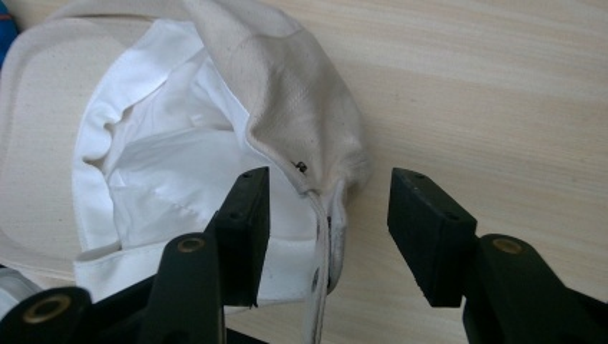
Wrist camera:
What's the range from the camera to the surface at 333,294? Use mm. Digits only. 195
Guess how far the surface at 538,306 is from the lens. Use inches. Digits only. 2.0
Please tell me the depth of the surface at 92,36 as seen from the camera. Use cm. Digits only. 22.0
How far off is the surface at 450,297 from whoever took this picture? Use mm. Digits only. 77
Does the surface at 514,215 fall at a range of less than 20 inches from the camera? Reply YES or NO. YES
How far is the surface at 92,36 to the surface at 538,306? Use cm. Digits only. 28.0
